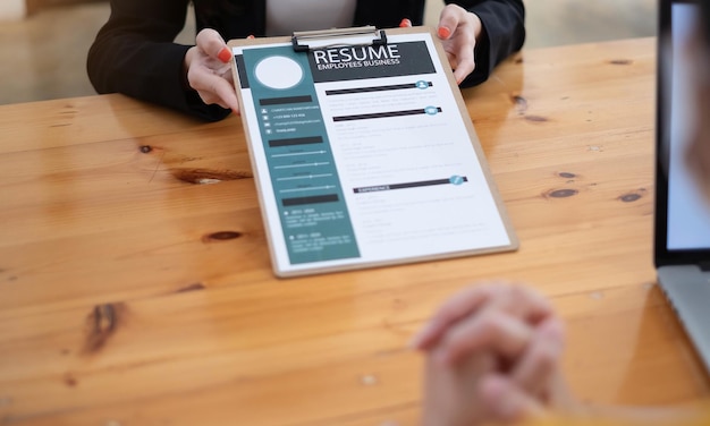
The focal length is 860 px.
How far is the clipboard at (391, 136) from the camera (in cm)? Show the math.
Endpoints: (251, 165), (478, 138)
Physical size ≈ 24.0 cm
Apparent size = sqrt((478 - 251)^2 + (165 - 138)^2) = 229 px
Distance from the camera = focal length * physical size / apparent size = 860 * 24.0 / 229 = 90.1 cm
